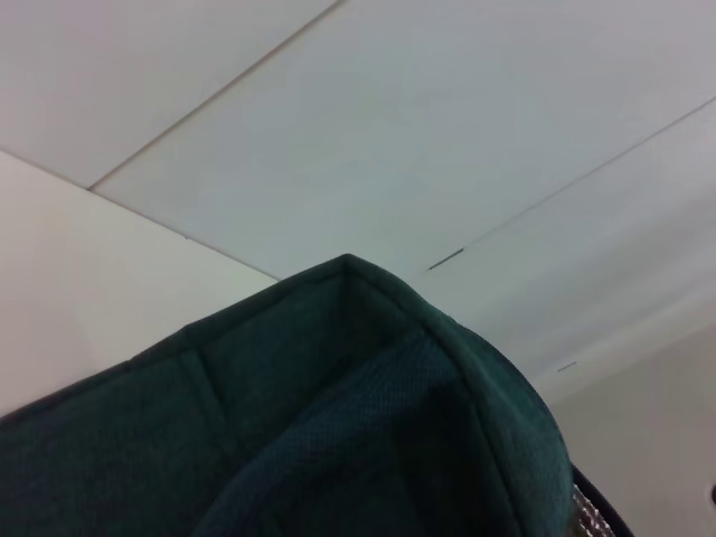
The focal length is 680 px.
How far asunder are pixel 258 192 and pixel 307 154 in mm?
48

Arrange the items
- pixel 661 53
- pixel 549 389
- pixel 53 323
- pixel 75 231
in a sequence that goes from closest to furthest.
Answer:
pixel 53 323
pixel 75 231
pixel 661 53
pixel 549 389

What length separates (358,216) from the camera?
589mm

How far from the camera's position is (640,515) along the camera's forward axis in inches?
64.40

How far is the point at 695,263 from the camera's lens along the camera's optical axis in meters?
1.11

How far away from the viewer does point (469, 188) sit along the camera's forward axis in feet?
2.04

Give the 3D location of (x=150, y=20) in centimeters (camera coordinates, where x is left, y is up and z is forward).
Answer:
(10.2, 12.8, 35.1)

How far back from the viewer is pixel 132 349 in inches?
15.55

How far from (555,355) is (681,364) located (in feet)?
1.93

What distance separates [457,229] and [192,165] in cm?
31.3

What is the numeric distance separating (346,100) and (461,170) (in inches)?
6.58

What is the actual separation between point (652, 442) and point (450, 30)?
1.51m

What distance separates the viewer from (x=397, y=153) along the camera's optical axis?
20.91 inches

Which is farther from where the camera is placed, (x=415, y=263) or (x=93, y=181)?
(x=415, y=263)

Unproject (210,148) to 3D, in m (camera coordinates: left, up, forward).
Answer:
(0.092, 0.081, 0.447)

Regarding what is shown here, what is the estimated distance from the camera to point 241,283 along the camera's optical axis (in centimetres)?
56.5

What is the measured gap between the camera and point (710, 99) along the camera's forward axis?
644 millimetres

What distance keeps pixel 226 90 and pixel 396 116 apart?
0.13 meters

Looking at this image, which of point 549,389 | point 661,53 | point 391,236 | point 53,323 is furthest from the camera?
point 549,389

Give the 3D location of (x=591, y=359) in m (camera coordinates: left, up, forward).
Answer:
(-0.508, -0.186, 1.449)

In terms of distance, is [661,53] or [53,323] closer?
[53,323]

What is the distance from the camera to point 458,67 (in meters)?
0.47

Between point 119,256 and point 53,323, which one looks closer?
point 53,323
